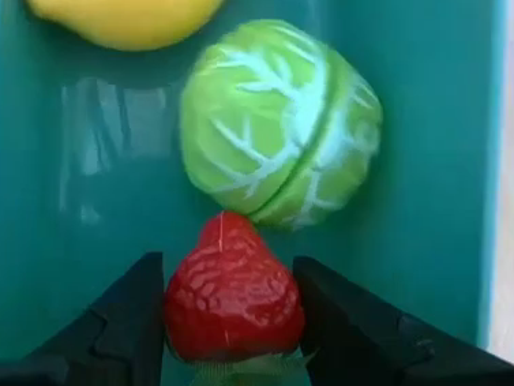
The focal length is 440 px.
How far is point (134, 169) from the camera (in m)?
0.132
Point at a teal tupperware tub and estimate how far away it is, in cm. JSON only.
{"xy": [90, 201], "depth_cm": 13.1}
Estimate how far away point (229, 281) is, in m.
0.088
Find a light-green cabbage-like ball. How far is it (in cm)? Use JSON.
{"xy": [281, 112], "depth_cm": 10.7}
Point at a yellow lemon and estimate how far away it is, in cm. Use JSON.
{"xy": [132, 0], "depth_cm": 10.7}
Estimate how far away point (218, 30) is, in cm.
13.3
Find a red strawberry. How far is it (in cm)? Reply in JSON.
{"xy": [232, 300], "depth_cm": 8.6}
